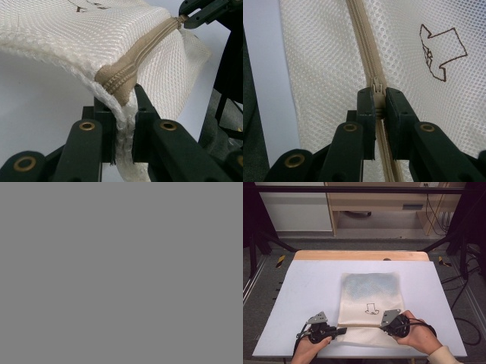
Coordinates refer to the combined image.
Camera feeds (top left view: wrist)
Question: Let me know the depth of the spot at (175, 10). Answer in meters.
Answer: About 0.381m.

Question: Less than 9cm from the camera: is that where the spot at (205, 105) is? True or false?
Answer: False.

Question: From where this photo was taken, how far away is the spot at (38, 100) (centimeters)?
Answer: It's about 13.1cm away.

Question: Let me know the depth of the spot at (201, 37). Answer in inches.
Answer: About 14.0in.

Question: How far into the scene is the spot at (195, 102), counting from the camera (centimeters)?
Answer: That's 22.1cm.

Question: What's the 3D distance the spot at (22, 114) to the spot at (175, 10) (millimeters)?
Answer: Estimated: 358mm.

